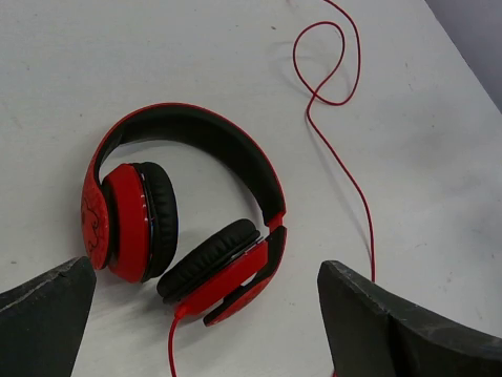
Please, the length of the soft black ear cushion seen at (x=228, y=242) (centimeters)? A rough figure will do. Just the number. 8
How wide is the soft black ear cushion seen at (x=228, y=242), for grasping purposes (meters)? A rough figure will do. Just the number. 0.02
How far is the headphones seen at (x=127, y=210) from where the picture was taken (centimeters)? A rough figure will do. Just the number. 26
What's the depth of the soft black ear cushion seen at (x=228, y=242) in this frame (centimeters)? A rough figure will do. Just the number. 28
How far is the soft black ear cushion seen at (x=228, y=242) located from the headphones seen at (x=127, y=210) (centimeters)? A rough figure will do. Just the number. 7
